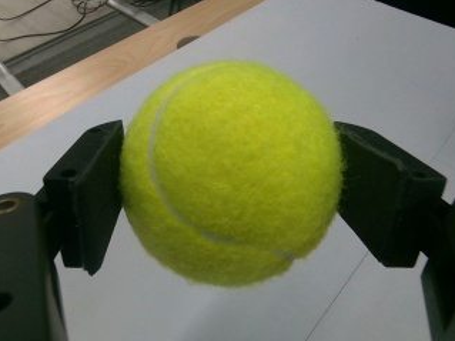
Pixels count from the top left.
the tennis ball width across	6.7 cm
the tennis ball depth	8.2 cm
